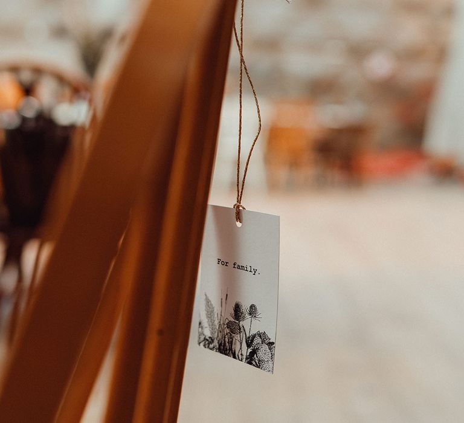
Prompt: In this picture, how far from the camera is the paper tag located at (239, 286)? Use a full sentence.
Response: The depth at the paper tag located at (239, 286) is 462 mm.

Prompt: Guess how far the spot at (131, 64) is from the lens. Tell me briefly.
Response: The depth at the spot at (131, 64) is 381 mm.

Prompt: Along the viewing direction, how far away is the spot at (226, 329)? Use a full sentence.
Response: In camera coordinates, the spot at (226, 329) has a depth of 472 mm.

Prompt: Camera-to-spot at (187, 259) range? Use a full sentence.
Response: From the lens, the spot at (187, 259) is about 425 mm away.

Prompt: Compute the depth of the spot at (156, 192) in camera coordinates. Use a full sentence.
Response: The camera is separated from the spot at (156, 192) by 426 mm.

